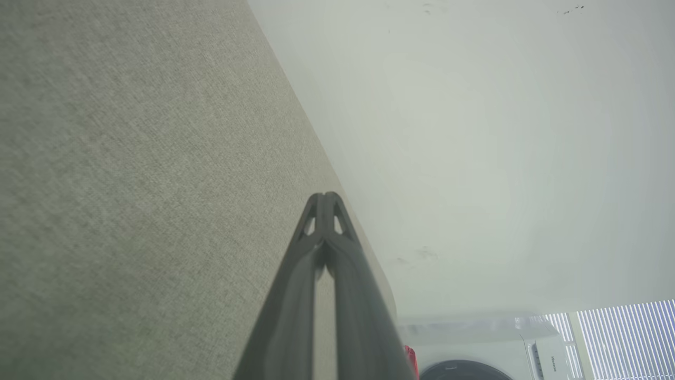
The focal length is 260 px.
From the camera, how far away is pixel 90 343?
0.367 ft

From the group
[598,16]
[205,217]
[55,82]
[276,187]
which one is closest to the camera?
[55,82]

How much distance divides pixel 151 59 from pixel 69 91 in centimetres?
5.9

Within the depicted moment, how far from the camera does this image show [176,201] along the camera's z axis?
16.3cm

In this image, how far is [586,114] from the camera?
57.1 cm

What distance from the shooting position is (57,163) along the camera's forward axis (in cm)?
11.3

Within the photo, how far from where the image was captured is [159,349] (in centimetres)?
13.8

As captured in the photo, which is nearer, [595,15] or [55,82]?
[55,82]

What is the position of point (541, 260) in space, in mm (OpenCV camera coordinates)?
(710, 280, 877)

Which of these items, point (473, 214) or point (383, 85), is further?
point (473, 214)

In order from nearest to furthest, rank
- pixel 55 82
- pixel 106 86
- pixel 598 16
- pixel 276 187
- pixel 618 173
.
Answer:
pixel 55 82 < pixel 106 86 < pixel 276 187 < pixel 598 16 < pixel 618 173

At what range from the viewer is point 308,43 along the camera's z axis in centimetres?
54.8

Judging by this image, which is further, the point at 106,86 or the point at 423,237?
the point at 423,237

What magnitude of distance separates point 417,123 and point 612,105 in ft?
1.413

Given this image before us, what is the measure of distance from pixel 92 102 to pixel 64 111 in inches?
0.59

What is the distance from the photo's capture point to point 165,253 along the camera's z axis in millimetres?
150

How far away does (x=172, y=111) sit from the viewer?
17.4 centimetres

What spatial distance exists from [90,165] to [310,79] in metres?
0.525

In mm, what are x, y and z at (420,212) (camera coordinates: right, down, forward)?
(257, 100, 803)

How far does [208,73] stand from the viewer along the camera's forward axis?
0.214 metres

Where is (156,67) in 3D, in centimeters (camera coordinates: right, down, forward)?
(-12.3, -7.7, 17.0)

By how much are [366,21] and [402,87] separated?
0.155 meters

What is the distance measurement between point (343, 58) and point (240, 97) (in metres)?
0.380
